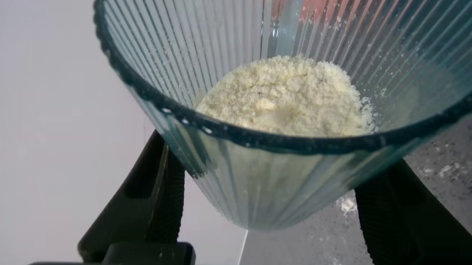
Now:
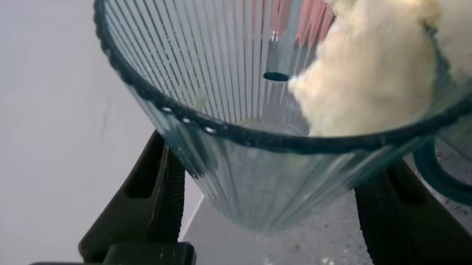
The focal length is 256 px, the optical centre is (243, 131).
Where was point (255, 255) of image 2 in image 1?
[321, 256]
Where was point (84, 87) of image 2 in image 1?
[118, 119]
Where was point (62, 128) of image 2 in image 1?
[109, 161]
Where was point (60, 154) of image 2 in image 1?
[113, 184]
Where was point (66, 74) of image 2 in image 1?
[100, 110]
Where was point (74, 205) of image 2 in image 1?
hidden
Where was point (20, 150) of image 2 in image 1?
[79, 188]
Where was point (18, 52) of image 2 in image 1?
[55, 100]
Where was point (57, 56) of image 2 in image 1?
[87, 95]
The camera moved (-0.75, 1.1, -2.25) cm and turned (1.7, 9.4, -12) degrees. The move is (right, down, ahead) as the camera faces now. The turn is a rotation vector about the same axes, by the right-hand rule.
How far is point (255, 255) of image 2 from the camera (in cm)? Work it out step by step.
Same point in image 1: (321, 256)
Lens distortion: small
Without the rotation = (321, 256) rotated by (-1.7, -9.4, 12) degrees = (250, 271)
Disparity in y = 271 − 255 = 16 px
Pixels from centre = 271 − 131 = 140 px
Depth = (focal length × move down − pixels from centre × move ahead) ÷ disparity = (256 × 1.1 − 140 × (-2.25)) ÷ 16 = (281.6 − (-315)) ÷ 16 = 596.6 ÷ 16 = 37.3 cm
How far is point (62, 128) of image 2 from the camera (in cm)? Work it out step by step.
Same point in image 1: (109, 161)
Lens distortion: small
Without the rotation = (109, 161) rotated by (-1.7, -9.4, 12) degrees = (45, 136)
Disparity in x = 45 − 62 = -17 px
Pixels from centre = 45 − 243 = -198 px
Depth = (focal length × move right − pixels from centre × move ahead) ÷ disparity = (256 × (-0.75) − (-198) × (-2.25)) ÷ (-17) = (-192 − 445.5) ÷ (-17) = -637.5 ÷ (-17) = 37.5 cm
